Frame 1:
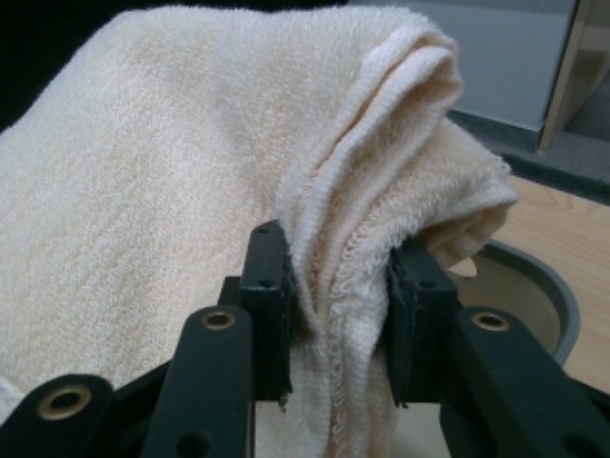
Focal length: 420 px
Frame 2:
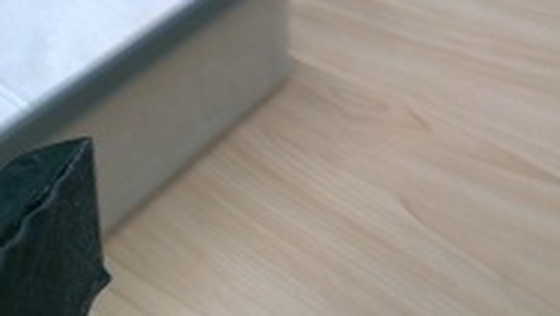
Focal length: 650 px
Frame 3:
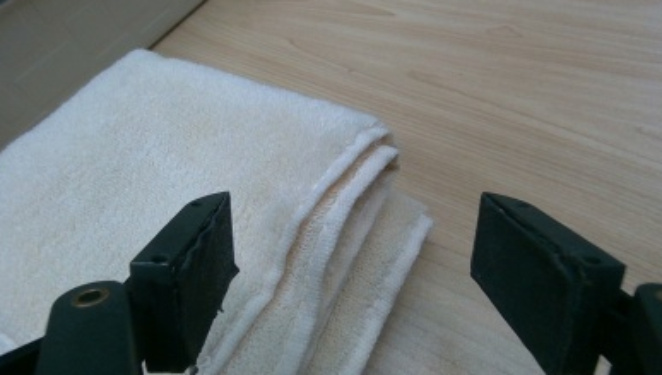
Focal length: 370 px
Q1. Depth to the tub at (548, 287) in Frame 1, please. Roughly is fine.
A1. Roughly 8 inches.

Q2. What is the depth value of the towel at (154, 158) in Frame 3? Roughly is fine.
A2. 6 inches from the camera.

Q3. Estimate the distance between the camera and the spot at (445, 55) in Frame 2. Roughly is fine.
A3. The spot at (445, 55) in Frame 2 sits about 15 inches away.

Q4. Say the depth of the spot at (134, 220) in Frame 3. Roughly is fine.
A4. It's roughly 5 inches from the lens.

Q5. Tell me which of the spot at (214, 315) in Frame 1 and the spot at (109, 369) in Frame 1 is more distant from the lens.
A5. Farther: the spot at (109, 369) in Frame 1

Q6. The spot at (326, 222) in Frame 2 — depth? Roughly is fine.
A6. 11 inches, roughly.

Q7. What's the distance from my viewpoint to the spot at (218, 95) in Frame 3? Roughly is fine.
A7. Roughly 6 inches.

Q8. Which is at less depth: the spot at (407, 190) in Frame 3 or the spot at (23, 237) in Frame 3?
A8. Going with the spot at (23, 237) in Frame 3.

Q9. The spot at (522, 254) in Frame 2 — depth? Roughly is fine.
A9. Maybe 11 inches.

